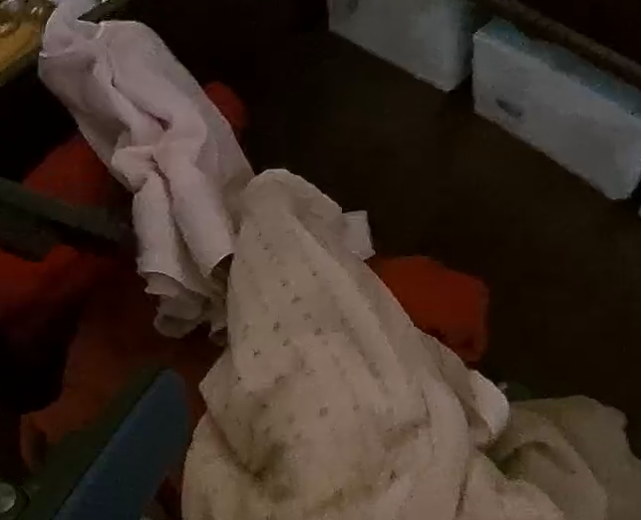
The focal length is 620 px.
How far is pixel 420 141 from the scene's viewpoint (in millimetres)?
312

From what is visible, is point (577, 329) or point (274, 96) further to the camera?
point (274, 96)

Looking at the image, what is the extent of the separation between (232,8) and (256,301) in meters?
0.204

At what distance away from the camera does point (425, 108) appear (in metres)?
0.323

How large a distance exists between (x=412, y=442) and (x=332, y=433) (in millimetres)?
18

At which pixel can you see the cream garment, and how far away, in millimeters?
[380, 511], 125 millimeters

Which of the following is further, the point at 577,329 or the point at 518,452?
the point at 577,329

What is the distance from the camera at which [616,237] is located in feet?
0.841

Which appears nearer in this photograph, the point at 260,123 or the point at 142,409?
the point at 142,409

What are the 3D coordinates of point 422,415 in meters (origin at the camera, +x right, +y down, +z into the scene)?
(0.023, 0.037, 0.140)

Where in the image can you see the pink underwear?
(161, 142)

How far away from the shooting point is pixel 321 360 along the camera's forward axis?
0.491 feet

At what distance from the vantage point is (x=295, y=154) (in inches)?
12.81

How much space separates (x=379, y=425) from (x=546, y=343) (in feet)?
0.428

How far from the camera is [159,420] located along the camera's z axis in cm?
10.5

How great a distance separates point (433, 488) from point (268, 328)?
59 mm

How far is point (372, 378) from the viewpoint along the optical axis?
145mm

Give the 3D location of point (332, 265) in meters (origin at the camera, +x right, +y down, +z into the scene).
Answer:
(0.003, 0.001, 0.166)

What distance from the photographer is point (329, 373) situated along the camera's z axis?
0.483 feet
